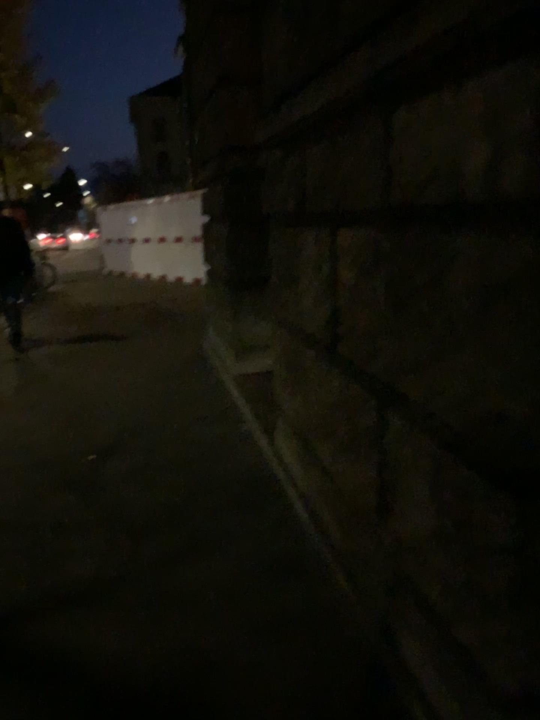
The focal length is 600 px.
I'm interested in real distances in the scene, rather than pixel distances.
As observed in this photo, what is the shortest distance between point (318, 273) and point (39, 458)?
2274mm

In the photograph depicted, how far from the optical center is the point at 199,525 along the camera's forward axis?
2.74m

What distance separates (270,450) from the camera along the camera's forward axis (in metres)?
3.52

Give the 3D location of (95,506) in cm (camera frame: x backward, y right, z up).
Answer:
(-300, -86, -77)

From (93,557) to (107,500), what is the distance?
0.54m

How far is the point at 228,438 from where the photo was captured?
3.83 meters

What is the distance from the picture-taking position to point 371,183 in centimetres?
182

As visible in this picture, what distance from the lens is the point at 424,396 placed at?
1.56m

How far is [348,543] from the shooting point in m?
2.27

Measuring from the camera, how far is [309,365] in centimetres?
263

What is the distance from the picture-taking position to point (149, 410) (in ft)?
14.8

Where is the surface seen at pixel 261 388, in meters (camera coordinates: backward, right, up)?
(-4.34, -0.05, -0.26)

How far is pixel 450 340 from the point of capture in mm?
1388

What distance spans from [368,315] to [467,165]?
0.69 meters

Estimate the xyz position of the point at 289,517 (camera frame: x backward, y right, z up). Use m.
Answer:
(-2.78, 0.10, -0.76)

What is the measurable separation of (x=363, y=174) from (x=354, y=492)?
111cm
